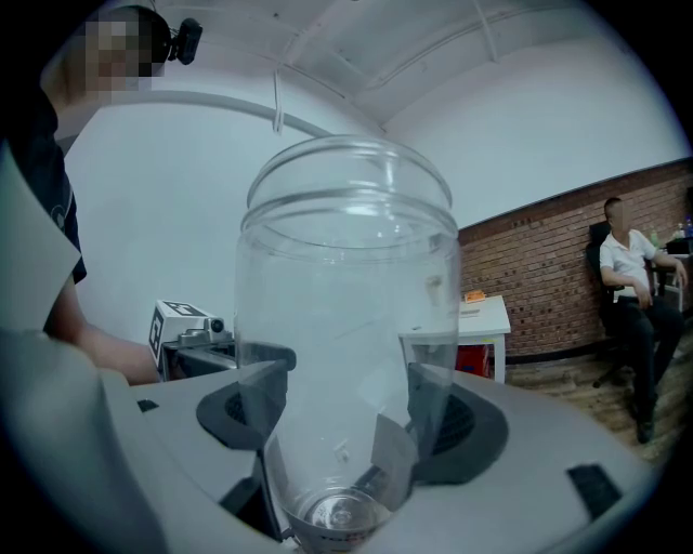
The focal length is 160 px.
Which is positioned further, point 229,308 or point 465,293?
point 465,293

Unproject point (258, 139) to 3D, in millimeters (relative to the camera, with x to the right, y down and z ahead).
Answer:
(-415, -651, 572)

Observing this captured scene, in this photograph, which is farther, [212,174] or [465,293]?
[465,293]

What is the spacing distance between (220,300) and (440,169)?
1948 millimetres

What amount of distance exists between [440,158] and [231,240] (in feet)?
6.140

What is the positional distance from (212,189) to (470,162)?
1.879m

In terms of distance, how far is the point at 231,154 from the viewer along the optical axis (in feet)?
1.602

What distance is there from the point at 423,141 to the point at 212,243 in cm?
206.0

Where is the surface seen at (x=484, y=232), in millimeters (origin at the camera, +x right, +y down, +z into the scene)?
(1275, -422, 1218)

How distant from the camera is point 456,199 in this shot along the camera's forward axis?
4.117ft

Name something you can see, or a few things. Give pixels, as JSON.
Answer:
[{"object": "tall clear plastic cup", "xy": [348, 315]}]

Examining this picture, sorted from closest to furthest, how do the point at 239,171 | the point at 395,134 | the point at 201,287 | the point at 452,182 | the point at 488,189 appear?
1. the point at 201,287
2. the point at 239,171
3. the point at 488,189
4. the point at 452,182
5. the point at 395,134

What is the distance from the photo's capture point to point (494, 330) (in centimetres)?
56.0

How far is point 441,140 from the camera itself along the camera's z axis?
1220 mm

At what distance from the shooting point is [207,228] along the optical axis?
1.414 feet

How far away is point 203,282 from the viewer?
0.413m

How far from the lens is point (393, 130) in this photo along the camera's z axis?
1.558 m

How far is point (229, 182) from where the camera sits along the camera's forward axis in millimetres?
486
